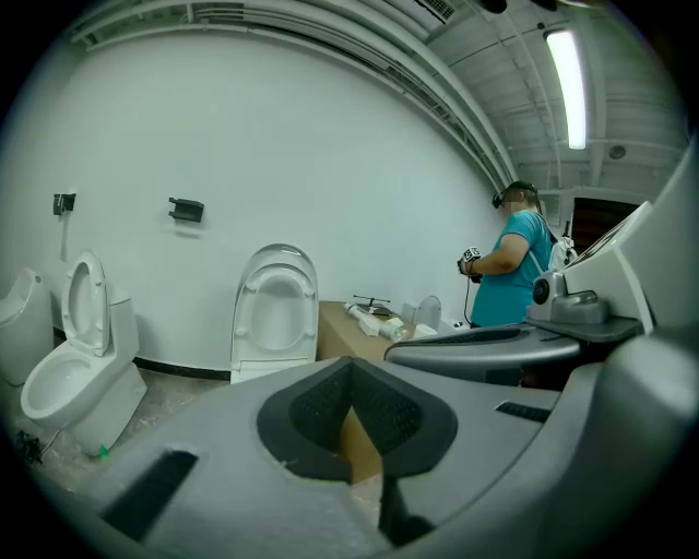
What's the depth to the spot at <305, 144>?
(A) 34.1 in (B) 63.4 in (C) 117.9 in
(A) 34.1 in
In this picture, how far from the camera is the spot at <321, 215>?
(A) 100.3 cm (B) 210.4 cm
(A) 100.3 cm
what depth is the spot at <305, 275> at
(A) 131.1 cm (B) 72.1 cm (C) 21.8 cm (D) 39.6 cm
(B) 72.1 cm
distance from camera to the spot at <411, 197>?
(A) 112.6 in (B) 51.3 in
(B) 51.3 in
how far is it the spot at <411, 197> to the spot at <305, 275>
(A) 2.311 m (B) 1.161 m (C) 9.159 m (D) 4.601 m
(B) 1.161 m
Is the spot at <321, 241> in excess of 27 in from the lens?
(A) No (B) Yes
(B) Yes
